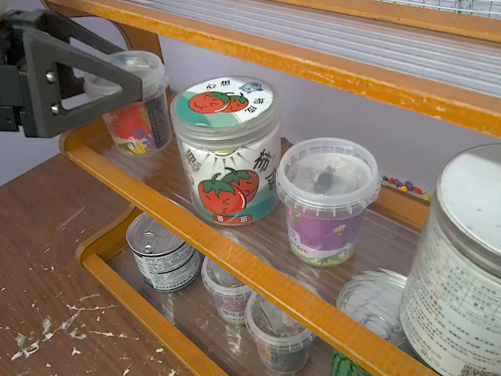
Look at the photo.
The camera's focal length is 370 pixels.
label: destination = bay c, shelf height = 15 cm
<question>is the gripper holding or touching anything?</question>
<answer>maybe the clear plastic tub beside it</answer>
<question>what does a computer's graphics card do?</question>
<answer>it processes images and video so they can be shown on a screen.</answer>
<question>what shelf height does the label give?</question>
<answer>the label gives a shelf height of 15 cm.</answer>
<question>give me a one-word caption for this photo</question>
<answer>shelves</answer>
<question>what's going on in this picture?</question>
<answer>a dark robot gripper is reaching in beside a wooden-edged shelf stocked with plastic tubs, jars and a can.</answer>
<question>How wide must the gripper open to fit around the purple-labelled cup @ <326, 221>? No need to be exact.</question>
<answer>0.06 m</answer>
